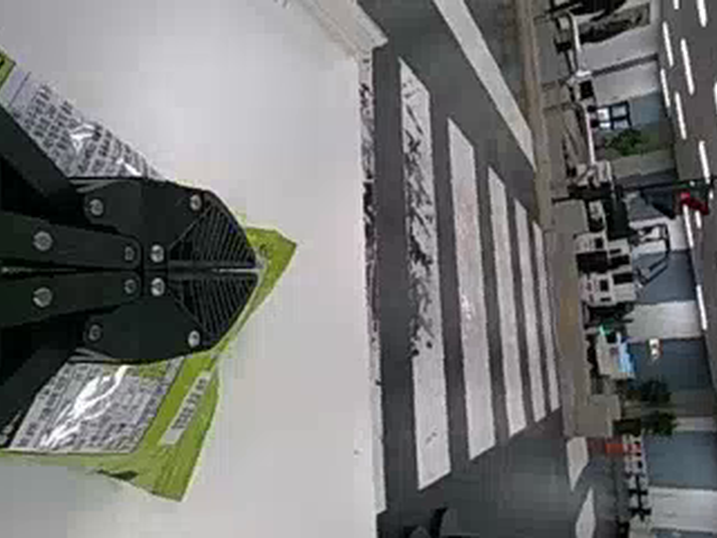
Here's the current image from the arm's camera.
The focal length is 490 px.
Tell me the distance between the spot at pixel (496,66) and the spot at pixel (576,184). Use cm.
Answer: 249
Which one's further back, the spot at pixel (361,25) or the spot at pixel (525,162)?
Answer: spot at pixel (525,162)
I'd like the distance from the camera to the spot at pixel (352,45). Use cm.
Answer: 59
